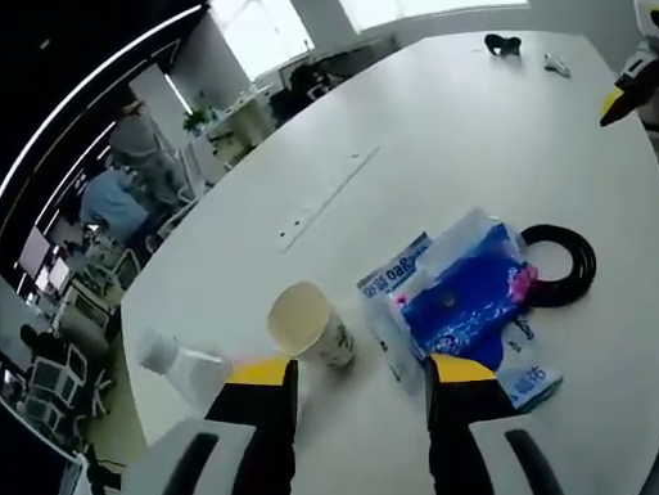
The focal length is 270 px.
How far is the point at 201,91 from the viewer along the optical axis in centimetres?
473.6

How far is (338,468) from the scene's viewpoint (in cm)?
19.6

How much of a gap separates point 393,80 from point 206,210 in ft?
2.618

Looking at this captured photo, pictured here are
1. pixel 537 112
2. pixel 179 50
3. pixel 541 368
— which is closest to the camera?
pixel 541 368

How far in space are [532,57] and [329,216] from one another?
3.121ft

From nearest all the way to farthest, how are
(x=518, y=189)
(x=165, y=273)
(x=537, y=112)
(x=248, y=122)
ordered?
(x=518, y=189) → (x=537, y=112) → (x=165, y=273) → (x=248, y=122)

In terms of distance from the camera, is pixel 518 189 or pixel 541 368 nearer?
pixel 541 368

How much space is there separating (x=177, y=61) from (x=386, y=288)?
6758mm

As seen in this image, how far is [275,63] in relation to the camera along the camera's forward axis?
3166 millimetres

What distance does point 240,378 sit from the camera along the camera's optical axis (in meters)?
0.088

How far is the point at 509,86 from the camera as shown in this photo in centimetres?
49.3

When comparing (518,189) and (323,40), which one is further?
(323,40)

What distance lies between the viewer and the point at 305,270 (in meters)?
0.397

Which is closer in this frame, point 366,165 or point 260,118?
point 366,165

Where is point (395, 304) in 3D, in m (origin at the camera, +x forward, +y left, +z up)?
(0.255, -0.063, -0.055)

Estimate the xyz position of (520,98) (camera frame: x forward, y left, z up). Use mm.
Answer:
(439, -432, 346)

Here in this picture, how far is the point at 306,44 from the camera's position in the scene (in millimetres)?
2586

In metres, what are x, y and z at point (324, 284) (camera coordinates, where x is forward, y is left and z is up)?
(0.360, 0.007, -0.049)

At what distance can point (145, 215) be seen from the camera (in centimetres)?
203.2

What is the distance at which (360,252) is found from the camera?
36.7cm

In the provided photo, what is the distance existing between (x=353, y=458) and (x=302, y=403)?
86mm

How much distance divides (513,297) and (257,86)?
433.0 centimetres

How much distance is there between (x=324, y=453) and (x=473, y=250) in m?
0.245
